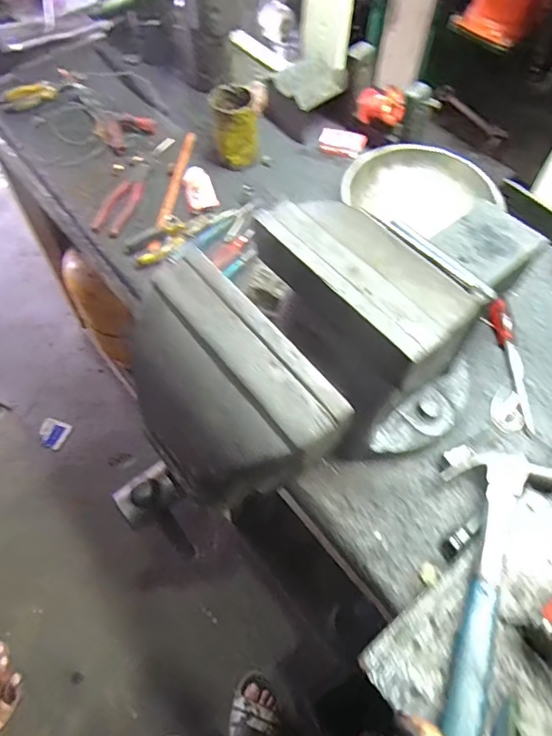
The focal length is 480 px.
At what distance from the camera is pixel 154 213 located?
0.840 meters

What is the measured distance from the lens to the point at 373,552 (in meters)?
0.551

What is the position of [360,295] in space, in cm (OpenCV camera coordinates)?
(6.8, -5.8, 38.9)

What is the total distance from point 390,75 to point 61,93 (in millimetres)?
889

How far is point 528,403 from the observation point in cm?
64.1

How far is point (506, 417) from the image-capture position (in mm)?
612

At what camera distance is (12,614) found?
1.246 m

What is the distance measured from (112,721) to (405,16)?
1.902m

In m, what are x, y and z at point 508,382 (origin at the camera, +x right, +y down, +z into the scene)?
(0.317, 0.020, 0.660)

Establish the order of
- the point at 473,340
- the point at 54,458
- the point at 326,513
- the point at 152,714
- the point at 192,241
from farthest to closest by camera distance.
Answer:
the point at 54,458 → the point at 152,714 → the point at 192,241 → the point at 473,340 → the point at 326,513

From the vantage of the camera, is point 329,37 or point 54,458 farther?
point 54,458

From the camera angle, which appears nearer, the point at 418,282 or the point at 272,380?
the point at 272,380

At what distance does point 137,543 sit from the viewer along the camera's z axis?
4.346 ft

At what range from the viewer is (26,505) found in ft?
4.599

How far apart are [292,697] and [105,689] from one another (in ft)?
1.536

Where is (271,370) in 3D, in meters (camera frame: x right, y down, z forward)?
(-0.003, 0.002, 0.362)

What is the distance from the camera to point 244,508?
1.325 metres

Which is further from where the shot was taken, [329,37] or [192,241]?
[329,37]

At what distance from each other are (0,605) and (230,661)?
0.615 metres

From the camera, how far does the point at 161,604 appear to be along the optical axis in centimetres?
127.2

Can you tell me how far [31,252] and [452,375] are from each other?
5.732 feet

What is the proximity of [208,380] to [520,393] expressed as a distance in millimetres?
471

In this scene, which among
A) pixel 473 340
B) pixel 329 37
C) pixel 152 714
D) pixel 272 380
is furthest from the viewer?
pixel 152 714
